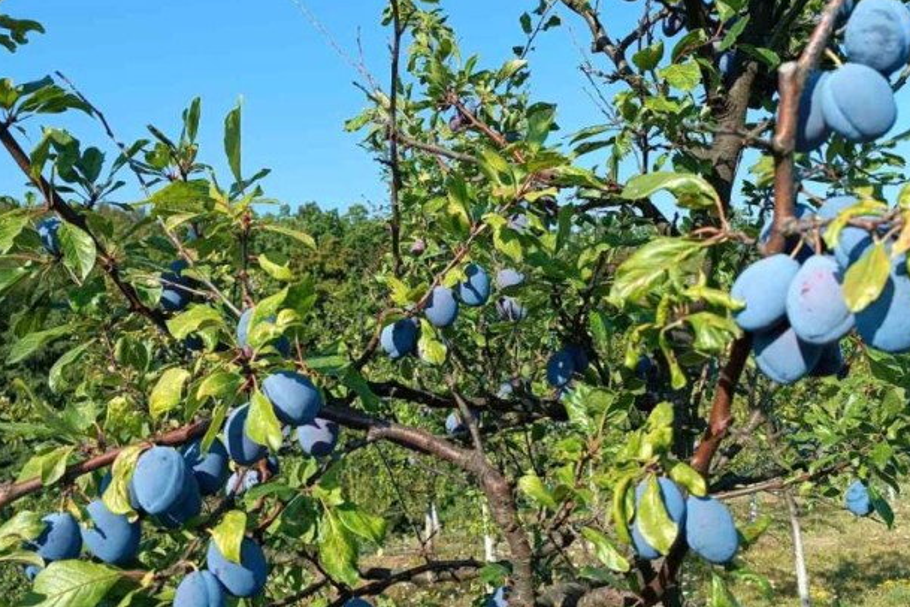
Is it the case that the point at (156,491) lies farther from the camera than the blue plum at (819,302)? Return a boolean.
true
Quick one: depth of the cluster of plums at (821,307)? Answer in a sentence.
It's roughly 49.9 cm from the lens.
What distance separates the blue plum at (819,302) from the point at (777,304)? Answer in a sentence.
It's about 2.9 cm.
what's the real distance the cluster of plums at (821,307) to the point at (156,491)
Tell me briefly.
40.4 cm
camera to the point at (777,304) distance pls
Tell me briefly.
52.6 cm or so.
